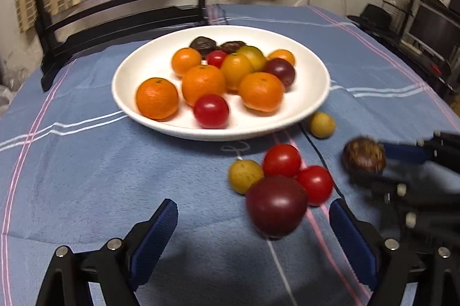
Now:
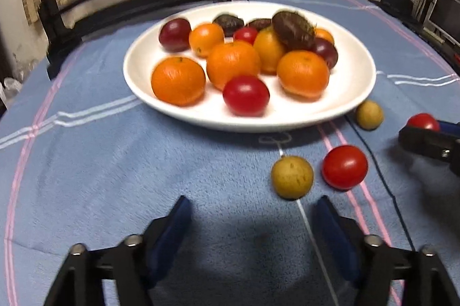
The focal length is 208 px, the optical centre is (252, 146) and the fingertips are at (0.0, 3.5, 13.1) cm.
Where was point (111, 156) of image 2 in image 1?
[100, 160]
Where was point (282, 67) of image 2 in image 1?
[242, 87]
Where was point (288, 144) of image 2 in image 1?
[246, 152]
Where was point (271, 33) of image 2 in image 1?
[237, 56]
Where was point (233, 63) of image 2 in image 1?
[202, 84]
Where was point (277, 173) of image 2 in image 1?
[231, 172]
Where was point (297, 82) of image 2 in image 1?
[254, 99]
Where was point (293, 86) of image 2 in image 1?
[251, 103]
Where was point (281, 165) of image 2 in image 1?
[235, 166]
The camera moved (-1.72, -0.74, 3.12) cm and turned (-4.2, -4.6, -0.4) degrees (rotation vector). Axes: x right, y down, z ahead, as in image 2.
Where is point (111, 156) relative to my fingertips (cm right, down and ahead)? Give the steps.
Same point in image 1: (100, 160)
Lens distortion: too large to triangulate
Depth ≈ 13.8 cm
Right of the camera ≈ -11.3 cm
Down from the camera ≈ 0.8 cm
From the fingertips = (right, down, depth) − fingertips = (-11.3, 0.8, 13.8) − (0.0, 3.5, 13.1) = (-11.3, -2.7, 0.7) cm
If I closed now, would that point be between the fingertips? no
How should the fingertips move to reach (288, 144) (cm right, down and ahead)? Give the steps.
Same point in image 1: (246, 152)
Lens distortion: small
With the camera's turn undone = (246, 152) rotated by (4.2, 4.6, 0.4) degrees = (263, 137)
Shift in x = 263 − 288 = -25 px
Pixels from centre = 263 − 252 = 11 px
Depth = (focal length × move right − pixels from centre × move ahead) / shift = (208 × (-1.72) − 11 × 3.12) / (-25) = (-357.76 − 34.32) / (-25) = -392.08 / (-25) = 15.7 cm
Right of the camera = (x − centre x) × depth / focal length = (288 − 252) × 15.7 / 208 = 2.7 cm
Down from the camera = (y − centre y) × depth / focal length = (144 − 146) × 15.7 / 208 = -0.2 cm
From the fingertips = (right, down, depth) − fingertips = (2.7, -0.2, 15.7) − (0.0, 3.5, 13.1) = (2.7, -3.7, 2.6) cm
If I closed now, would that point be between the fingertips? no
